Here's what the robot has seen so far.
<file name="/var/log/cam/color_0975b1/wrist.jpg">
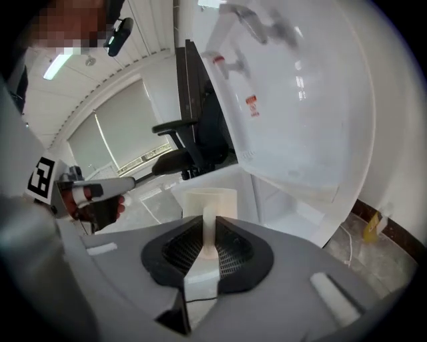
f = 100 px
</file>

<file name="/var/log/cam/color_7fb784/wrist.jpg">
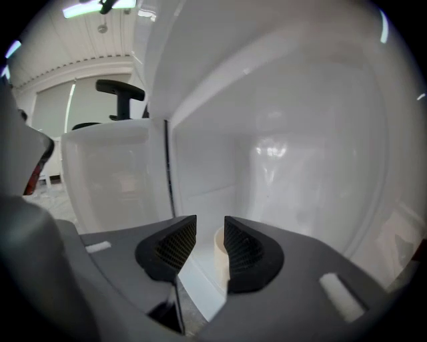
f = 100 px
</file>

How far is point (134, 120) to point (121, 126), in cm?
3.4 cm
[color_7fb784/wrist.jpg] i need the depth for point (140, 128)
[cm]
18.9 cm
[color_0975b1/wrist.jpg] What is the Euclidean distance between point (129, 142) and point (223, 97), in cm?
274.1 cm
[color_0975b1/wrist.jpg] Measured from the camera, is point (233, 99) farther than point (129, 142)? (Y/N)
N
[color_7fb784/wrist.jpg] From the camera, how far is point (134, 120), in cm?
17.6 cm
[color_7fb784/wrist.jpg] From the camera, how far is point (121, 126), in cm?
16.8 cm
